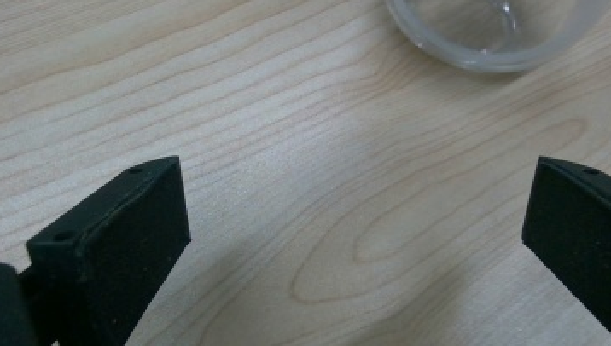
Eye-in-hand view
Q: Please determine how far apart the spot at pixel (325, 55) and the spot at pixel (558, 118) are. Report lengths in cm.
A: about 9.3cm
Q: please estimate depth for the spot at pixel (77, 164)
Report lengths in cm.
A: about 12.6cm
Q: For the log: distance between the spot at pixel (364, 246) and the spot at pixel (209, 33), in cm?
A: about 10.4cm
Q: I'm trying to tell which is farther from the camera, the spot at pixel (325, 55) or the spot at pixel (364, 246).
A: the spot at pixel (325, 55)
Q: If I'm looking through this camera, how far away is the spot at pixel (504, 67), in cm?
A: about 12.8cm
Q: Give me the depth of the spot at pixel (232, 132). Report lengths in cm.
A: about 13.1cm
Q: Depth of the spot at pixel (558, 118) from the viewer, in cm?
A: about 13.5cm
